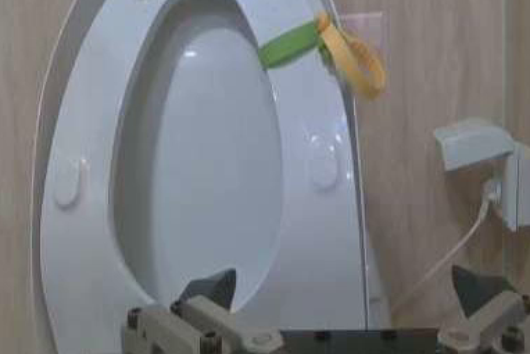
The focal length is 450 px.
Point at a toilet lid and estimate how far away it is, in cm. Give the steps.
Position in the image: (190, 161)
Edge pixels: (36, 148), (353, 120)
Apparent span = √((353 - 36)² + (148 - 120)²) = 318 px
Real span ≈ 38.3 cm
Distance = focal length × real span / apparent span = 450 × 38.3 / 318 = 54.2 cm
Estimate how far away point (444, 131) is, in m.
0.796
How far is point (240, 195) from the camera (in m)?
0.583
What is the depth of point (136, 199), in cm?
56.9
